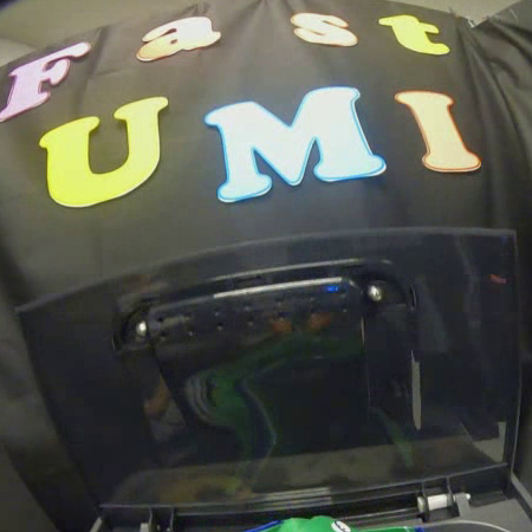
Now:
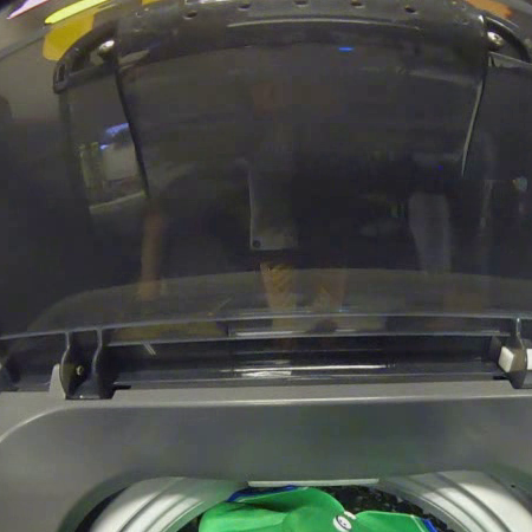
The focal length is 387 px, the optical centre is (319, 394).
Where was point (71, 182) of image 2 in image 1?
[137, 408]
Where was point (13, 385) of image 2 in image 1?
out of view
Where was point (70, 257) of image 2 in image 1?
[142, 452]
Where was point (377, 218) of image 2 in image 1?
[323, 426]
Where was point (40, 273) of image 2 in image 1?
[121, 459]
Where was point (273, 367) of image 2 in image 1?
[278, 513]
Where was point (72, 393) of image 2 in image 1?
out of view
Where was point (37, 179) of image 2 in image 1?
[111, 402]
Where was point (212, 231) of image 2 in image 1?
[231, 441]
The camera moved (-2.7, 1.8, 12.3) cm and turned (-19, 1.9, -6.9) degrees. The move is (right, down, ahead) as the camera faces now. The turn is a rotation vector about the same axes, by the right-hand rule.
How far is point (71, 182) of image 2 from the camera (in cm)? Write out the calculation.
Same point in image 1: (137, 408)
Lens distortion: too large to triangulate
Estimated depth ≈ 11.7 cm
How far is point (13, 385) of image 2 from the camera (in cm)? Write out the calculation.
Same point in image 1: out of view, so can't triangulate
Estimated depth ≈ 18.5 cm
